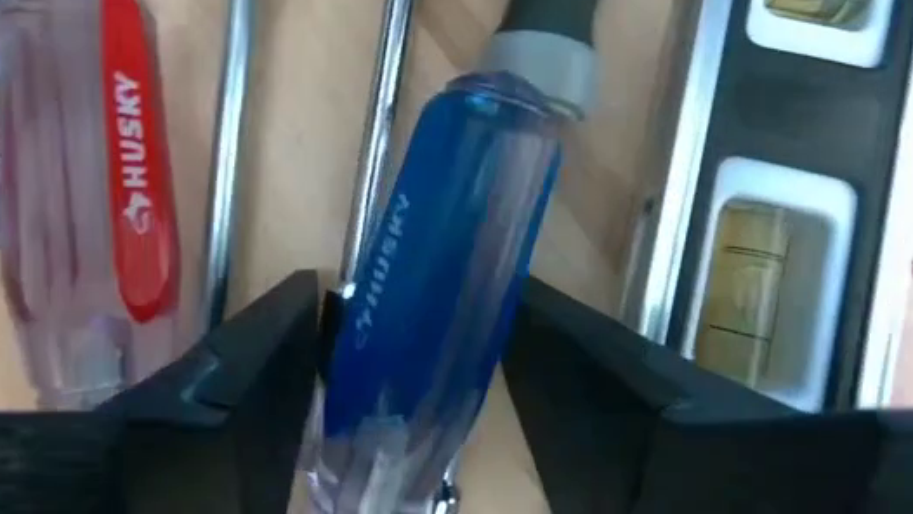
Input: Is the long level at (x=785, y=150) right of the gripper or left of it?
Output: Right, judging by the image.
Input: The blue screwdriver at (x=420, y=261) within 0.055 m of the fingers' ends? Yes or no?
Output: Yes.
